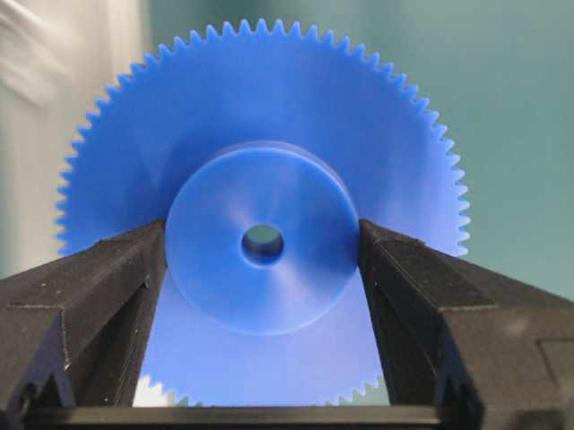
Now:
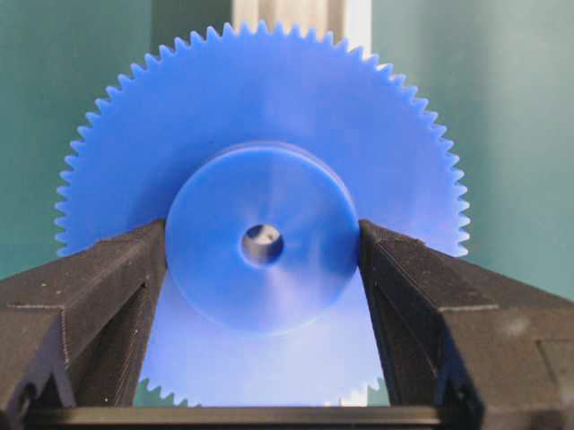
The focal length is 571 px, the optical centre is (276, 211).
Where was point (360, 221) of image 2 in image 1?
moved
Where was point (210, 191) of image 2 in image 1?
moved
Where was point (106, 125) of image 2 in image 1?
moved
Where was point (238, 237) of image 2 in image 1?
moved
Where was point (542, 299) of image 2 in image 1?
on the gripper
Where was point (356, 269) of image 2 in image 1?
moved
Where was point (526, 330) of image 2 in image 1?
on the gripper
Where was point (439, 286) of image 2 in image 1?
on the gripper
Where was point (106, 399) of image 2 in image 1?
on the gripper
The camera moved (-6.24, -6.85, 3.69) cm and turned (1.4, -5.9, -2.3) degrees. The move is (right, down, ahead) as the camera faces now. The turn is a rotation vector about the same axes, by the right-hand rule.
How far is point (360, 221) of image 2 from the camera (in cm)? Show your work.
Same point in image 1: it moved, so can't triangulate
Estimated depth: about 16.3 cm
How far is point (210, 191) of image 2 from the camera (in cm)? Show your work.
Same point in image 1: it moved, so can't triangulate
Estimated depth: about 15.2 cm
